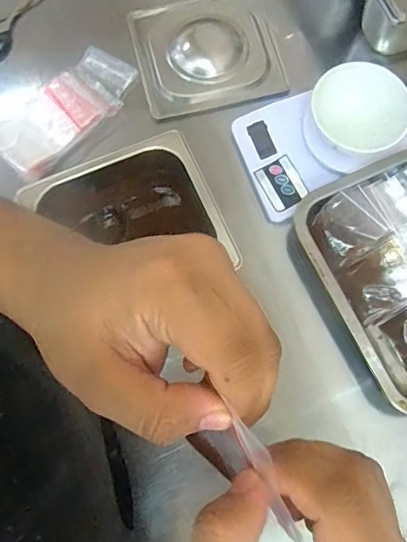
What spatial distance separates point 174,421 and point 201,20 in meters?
0.595

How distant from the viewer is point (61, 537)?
0.992 feet

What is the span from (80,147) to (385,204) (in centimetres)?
35.7

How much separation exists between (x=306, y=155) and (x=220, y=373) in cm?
44.0

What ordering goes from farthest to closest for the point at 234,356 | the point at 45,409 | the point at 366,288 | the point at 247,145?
the point at 247,145
the point at 366,288
the point at 45,409
the point at 234,356

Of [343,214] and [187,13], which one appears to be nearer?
[343,214]

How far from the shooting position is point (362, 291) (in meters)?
0.521

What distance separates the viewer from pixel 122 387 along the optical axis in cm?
19.3

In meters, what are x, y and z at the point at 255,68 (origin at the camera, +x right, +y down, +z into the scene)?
(0.067, -0.255, 0.617)

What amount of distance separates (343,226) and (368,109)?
5.62 inches

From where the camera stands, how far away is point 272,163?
576mm

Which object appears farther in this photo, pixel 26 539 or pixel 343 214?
pixel 343 214

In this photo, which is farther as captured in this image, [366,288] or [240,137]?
[240,137]

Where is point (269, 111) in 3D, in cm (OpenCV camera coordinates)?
(8.0, -19.1, 58.8)

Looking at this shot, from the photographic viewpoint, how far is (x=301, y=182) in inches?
22.21

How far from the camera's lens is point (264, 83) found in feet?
2.016

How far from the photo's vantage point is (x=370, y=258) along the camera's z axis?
0.522 m

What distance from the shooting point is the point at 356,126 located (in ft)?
1.841

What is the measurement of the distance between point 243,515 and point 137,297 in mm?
89

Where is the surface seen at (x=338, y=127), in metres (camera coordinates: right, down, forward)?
(0.156, -0.166, 0.561)

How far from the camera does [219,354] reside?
18.0cm

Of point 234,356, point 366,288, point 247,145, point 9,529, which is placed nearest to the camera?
point 234,356

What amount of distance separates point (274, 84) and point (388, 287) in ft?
0.953
